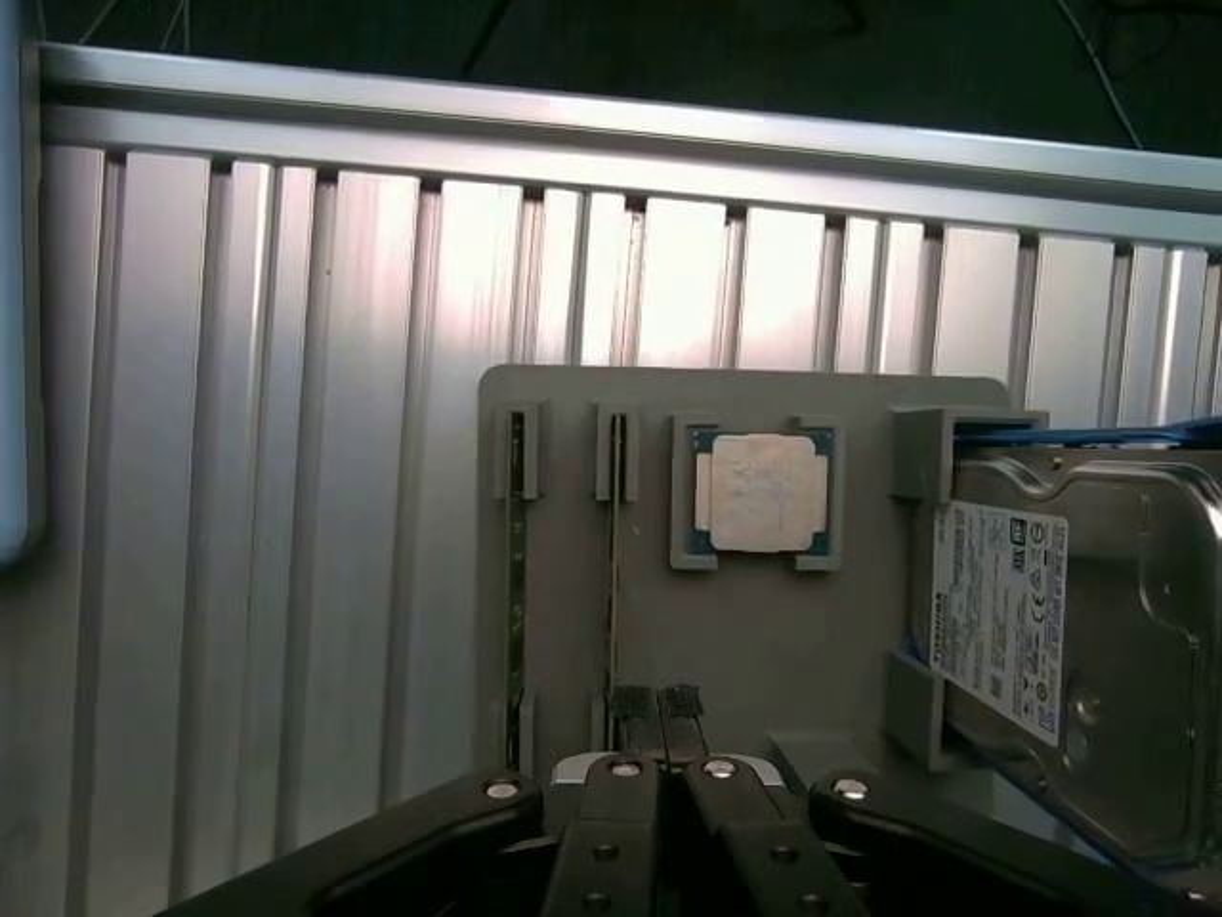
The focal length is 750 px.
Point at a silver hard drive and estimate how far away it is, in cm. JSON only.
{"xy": [1060, 631], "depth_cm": 19.8}
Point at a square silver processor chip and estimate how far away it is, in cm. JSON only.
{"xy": [760, 491], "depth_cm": 27.7}
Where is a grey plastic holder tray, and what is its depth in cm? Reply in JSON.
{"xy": [764, 640], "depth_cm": 29.1}
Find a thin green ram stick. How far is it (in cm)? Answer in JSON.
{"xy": [613, 574], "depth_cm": 28.1}
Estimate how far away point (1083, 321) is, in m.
0.303
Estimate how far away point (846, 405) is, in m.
0.292
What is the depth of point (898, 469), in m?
0.288
